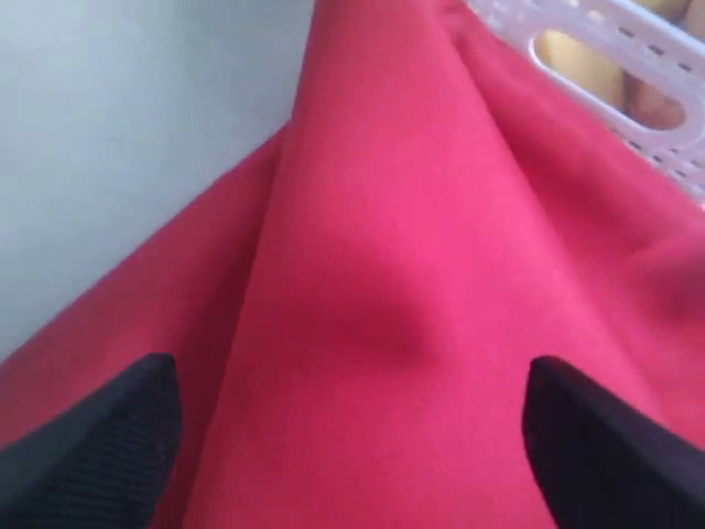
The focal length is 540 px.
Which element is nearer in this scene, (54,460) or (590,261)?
(54,460)

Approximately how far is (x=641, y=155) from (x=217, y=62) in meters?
0.165

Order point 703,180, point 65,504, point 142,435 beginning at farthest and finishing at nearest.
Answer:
point 703,180
point 142,435
point 65,504

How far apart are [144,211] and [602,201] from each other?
0.163m

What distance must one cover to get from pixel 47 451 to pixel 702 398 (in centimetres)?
19.3

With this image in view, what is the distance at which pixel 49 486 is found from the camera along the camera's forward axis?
7.0 cm

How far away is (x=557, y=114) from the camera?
0.625 ft

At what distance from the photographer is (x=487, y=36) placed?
192mm

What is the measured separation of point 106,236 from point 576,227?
16.8 centimetres

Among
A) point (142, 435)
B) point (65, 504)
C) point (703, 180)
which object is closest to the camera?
point (65, 504)

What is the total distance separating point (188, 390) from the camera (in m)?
0.158

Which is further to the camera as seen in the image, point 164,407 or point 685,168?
point 685,168

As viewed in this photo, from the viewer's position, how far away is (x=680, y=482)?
72 millimetres

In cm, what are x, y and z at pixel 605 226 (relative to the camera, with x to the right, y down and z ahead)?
(9.1, -0.6, 19.6)

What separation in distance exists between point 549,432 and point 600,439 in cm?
1.9

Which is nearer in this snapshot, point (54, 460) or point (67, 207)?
point (54, 460)

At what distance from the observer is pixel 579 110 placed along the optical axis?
192 millimetres

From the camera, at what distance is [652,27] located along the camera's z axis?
0.494ft

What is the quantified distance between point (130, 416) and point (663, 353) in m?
0.175

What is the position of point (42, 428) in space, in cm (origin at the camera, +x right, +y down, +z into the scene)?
(-4.8, 2.9, 8.5)

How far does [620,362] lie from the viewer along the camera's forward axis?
180mm

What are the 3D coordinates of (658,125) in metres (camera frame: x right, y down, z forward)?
(0.102, -0.039, 0.183)

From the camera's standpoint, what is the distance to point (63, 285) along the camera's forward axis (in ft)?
0.602
